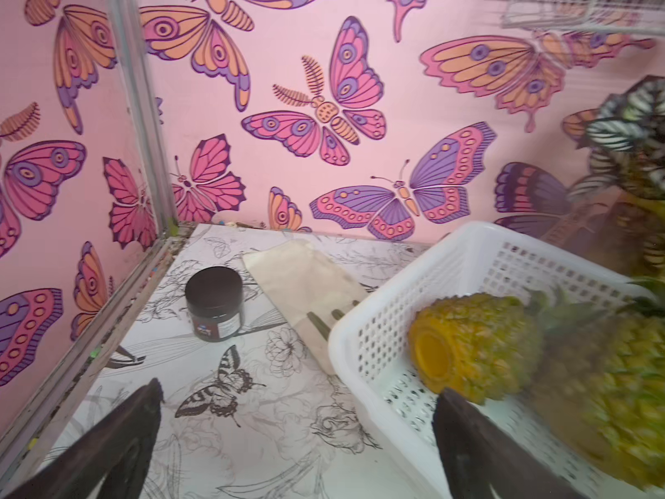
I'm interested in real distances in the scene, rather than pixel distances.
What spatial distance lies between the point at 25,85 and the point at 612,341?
2.018 feet

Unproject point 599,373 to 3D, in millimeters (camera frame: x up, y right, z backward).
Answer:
(-97, 221, -268)

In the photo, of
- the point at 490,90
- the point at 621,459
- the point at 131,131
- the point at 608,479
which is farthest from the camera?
the point at 490,90

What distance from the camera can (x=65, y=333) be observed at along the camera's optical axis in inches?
12.83

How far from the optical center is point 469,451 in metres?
0.08

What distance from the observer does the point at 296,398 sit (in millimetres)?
296

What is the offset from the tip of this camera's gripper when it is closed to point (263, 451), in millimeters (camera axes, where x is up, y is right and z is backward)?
(-125, -53, -158)

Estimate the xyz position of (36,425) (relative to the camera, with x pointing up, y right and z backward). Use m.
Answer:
(-0.172, -0.307, -0.255)

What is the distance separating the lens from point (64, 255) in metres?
0.32

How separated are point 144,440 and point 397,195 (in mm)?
528

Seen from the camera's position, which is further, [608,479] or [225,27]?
[225,27]

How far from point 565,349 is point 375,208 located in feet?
1.12

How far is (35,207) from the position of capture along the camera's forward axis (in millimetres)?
273

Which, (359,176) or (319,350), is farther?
(359,176)

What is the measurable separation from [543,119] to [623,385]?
40.7 cm

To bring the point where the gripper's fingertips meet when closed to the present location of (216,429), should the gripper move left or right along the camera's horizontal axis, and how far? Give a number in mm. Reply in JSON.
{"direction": "left", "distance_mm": 100}

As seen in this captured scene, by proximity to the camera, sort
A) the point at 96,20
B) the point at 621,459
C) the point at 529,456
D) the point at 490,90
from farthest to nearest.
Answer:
the point at 490,90, the point at 96,20, the point at 621,459, the point at 529,456

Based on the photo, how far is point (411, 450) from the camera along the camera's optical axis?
0.19 meters

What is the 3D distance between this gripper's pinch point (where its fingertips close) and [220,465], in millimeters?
211

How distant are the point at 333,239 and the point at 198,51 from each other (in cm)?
36.8

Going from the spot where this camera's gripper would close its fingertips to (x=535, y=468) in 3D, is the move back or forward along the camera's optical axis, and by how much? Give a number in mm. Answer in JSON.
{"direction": "back", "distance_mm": 28}

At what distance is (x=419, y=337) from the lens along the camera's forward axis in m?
0.32

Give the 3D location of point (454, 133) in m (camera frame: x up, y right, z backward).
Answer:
(0.185, 0.201, -0.502)

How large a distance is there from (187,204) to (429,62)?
48.9cm

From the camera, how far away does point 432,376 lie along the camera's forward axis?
0.30m

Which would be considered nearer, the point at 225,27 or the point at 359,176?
the point at 225,27

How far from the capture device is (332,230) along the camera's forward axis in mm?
586
